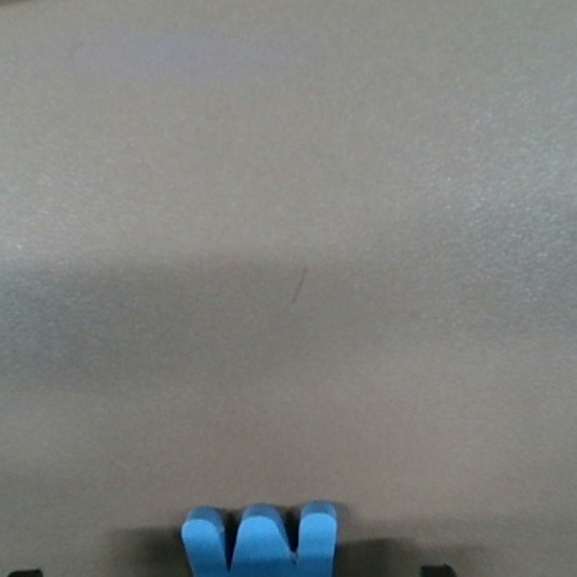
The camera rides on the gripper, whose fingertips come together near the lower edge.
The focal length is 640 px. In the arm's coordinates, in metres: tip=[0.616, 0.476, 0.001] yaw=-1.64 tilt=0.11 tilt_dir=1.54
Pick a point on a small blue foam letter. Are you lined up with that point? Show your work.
Small blue foam letter: at (230, 572)
Where the gripper would land: (233, 576)
Error right in the image ≈ 0.000 m
Error up in the image ≈ 0.003 m
Image right, in the arm's axes = (cos(yaw), sin(yaw)) = (cos(-1.64), sin(-1.64)) = (-0.069, -0.998)
Image up, in the arm's axes = (-sin(yaw), cos(yaw)) = (0.998, -0.069)
Move = error right × image right + error up × image up = 0.000 × (-0.069, -0.998) + 0.003 × (0.998, -0.069) = (0.003, 0.000) m
Goal = tip + move = (0.616, 0.476) + (0.003, 0.000) = (0.619, 0.476) m
Distance to move = √(0.003² + 0.000²) = 0.003 m
Lined up (within 0.02 m)? 0.003 < 0.02, so yes
